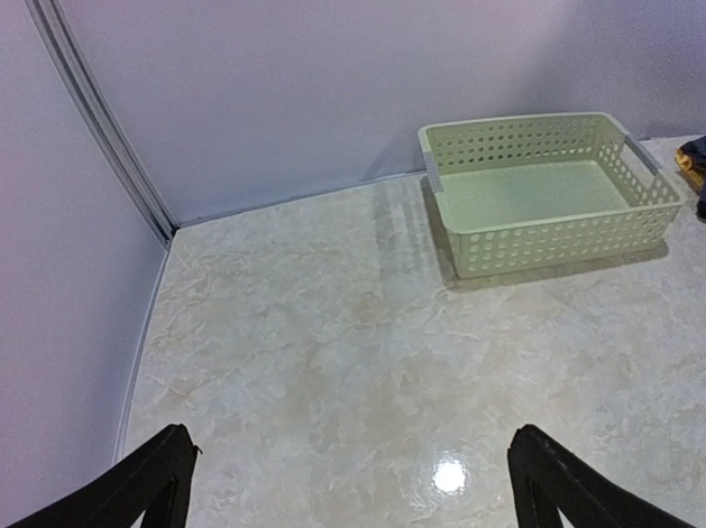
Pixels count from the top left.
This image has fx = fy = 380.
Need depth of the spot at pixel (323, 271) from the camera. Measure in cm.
45.7
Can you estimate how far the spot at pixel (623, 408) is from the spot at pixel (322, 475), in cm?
28.0
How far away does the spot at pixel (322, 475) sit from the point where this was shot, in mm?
298
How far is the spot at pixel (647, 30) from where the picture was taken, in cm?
39.2
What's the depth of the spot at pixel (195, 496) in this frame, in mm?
297
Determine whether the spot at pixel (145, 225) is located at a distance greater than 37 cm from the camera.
yes
